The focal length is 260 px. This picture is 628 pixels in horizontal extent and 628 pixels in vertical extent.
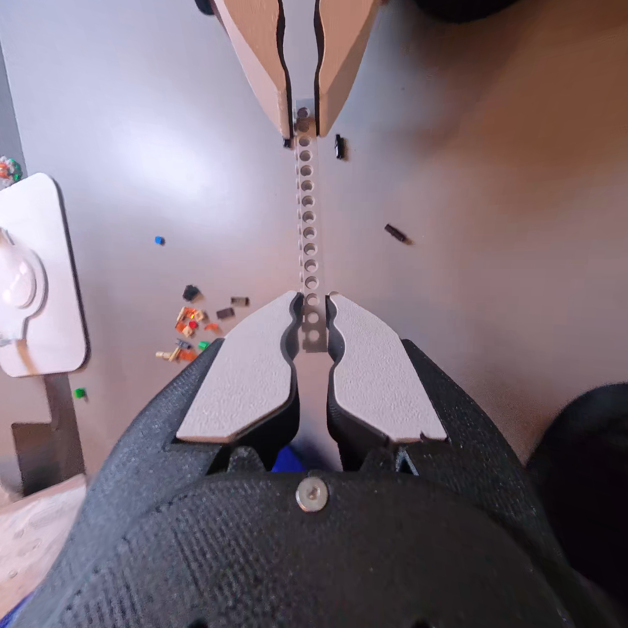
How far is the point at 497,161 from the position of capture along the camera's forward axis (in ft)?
0.557

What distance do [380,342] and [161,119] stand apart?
0.294 metres

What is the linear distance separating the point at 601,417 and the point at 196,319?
295mm

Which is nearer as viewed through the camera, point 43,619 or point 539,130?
point 43,619

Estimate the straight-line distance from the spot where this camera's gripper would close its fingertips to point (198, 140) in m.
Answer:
0.200

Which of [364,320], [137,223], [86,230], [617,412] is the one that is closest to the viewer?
[364,320]

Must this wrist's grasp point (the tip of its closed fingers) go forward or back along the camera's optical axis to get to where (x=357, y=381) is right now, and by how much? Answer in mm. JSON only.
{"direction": "back", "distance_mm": 66}

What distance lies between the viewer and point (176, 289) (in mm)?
256

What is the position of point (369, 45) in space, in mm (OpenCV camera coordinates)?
(40, -191, 187)

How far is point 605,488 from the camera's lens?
15.1 cm

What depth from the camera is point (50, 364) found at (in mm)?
316

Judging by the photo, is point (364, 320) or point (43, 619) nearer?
point (43, 619)

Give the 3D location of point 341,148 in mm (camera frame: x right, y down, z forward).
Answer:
(20, -123, 196)

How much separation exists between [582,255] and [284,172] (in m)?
0.210

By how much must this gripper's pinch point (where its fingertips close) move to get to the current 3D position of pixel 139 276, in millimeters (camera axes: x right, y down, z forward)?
(-178, -29, 124)

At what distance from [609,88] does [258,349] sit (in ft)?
0.797

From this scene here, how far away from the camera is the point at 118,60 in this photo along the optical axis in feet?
0.836

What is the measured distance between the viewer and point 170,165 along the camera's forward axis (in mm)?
246

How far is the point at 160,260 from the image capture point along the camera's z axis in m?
0.259

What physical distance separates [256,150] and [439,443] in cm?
24.1

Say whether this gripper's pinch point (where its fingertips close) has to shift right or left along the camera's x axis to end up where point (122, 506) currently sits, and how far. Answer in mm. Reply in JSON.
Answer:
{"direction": "left", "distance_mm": 37}

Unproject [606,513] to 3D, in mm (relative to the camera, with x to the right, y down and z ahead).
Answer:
(168, 115, 152)

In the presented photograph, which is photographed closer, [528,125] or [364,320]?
[364,320]

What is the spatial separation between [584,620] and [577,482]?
172 mm

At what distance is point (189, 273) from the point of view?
0.250 m

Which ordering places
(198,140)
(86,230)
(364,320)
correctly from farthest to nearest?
(86,230)
(198,140)
(364,320)

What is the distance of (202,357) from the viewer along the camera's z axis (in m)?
0.086
